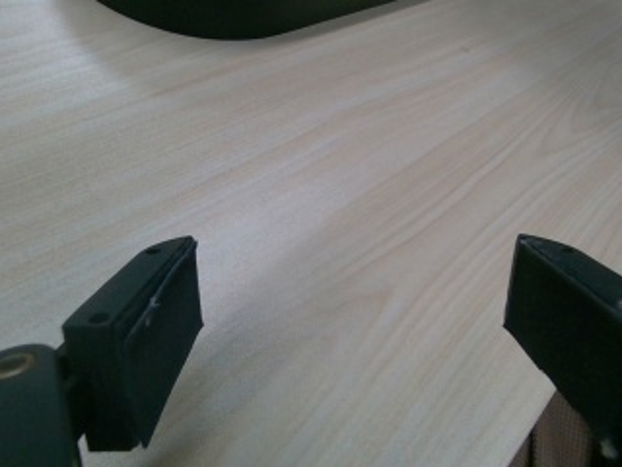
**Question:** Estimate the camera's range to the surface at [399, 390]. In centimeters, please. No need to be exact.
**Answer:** approx. 14 centimeters

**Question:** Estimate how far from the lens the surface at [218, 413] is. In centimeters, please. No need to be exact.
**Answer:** approx. 13 centimeters

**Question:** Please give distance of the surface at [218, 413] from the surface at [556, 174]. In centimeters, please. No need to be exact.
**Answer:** approx. 21 centimeters

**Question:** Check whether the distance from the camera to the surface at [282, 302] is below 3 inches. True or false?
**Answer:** false

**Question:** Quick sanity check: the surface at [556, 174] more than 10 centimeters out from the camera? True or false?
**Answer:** true

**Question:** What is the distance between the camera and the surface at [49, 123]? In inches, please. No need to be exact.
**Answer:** approx. 6 inches

